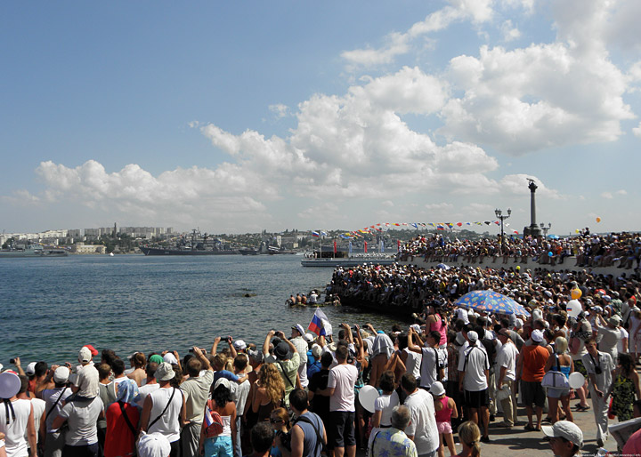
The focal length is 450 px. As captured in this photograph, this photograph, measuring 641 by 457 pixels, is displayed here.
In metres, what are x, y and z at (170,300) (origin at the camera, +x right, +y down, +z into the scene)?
(-14.61, 6.98, 43.72)

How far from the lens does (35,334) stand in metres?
26.4

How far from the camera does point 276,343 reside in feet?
23.1

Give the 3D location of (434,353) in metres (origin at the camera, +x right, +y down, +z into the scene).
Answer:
(1.68, 1.83, 6.58)

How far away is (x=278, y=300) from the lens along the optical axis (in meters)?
40.8

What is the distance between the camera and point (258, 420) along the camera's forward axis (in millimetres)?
5473

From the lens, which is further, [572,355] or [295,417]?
[572,355]

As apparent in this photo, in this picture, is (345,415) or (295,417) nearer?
(295,417)

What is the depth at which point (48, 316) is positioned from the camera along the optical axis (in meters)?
34.2

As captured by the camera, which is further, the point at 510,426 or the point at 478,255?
the point at 478,255

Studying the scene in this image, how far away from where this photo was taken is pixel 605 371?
6.81 meters

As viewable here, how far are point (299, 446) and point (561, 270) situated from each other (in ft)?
79.6

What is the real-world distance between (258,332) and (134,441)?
65.6 ft

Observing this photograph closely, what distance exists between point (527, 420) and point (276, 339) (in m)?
4.63

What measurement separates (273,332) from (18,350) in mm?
21031

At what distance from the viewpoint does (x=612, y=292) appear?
14.2 m

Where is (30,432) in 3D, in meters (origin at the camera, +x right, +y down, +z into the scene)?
(-3.17, 2.23, 4.91)

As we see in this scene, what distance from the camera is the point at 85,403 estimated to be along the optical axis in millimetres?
5043

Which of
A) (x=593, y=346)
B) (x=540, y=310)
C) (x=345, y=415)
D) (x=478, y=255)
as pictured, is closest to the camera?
(x=345, y=415)

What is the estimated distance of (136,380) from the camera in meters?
6.02

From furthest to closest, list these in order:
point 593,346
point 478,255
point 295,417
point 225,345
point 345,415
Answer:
1. point 478,255
2. point 225,345
3. point 593,346
4. point 345,415
5. point 295,417

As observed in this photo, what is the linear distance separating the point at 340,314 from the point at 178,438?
2718cm

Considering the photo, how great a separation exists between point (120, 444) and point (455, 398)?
15.7 feet
